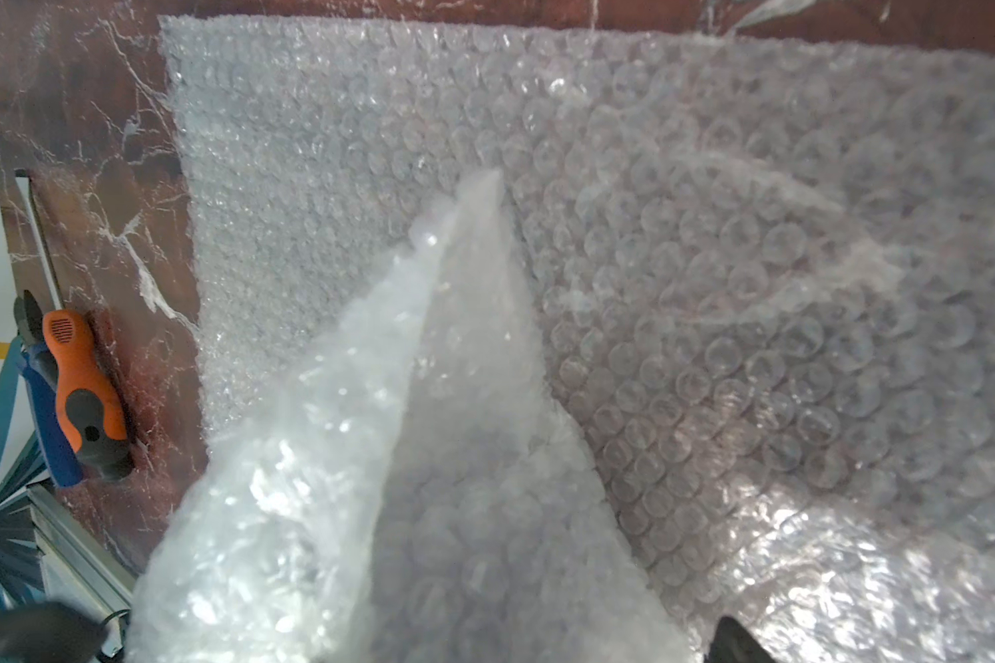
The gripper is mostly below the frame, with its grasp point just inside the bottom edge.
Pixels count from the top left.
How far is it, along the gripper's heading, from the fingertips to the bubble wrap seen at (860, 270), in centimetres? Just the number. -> 4.3
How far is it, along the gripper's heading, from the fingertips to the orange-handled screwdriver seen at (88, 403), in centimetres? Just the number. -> 19.5
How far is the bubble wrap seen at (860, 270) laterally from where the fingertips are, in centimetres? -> 7.3 to the right
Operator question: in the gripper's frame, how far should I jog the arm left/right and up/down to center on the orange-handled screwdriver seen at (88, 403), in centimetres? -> 30.2 to the left, 5.4 down
